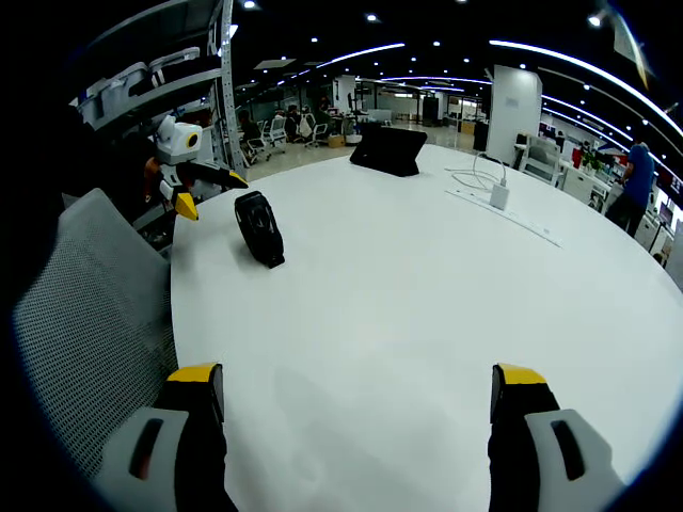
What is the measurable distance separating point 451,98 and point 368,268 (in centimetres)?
695.8

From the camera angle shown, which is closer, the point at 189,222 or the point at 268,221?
the point at 268,221

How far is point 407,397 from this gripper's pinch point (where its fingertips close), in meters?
0.07

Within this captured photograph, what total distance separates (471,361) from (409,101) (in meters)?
6.74

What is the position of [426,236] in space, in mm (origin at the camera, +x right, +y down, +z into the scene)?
(117, -40, 336)

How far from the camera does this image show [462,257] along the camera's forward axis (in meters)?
0.29

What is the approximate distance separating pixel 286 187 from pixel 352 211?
23.6cm

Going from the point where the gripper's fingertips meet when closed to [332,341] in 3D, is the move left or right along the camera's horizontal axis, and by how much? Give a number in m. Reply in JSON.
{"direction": "left", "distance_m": 0.021}

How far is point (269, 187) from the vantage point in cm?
55.7

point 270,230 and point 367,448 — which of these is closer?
point 367,448

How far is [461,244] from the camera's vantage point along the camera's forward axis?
1.033 ft

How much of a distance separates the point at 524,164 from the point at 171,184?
129.85 inches

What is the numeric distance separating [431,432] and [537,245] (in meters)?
0.37

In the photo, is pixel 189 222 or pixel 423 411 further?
pixel 189 222

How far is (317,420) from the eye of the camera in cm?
14.3

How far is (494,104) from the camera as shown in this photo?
3.58 metres

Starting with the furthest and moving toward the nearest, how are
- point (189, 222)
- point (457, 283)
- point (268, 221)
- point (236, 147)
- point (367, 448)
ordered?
point (236, 147)
point (189, 222)
point (268, 221)
point (457, 283)
point (367, 448)

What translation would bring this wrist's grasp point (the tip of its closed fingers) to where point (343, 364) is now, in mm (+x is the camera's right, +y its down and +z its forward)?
(-11, 27, 58)

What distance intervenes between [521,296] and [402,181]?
1.331 feet

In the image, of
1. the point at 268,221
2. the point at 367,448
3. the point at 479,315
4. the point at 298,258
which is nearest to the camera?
the point at 367,448

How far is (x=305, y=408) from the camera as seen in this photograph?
15.2cm

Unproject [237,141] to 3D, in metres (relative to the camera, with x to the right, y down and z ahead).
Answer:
(-0.551, -0.591, 0.890)

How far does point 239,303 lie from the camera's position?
241 mm

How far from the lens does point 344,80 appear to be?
459.5 cm

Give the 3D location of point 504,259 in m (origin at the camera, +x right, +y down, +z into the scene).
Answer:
(0.231, -0.004, 0.284)

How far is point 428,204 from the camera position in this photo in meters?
0.43

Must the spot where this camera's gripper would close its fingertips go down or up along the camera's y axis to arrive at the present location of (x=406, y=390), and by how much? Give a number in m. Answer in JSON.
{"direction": "down", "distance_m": 0.043}
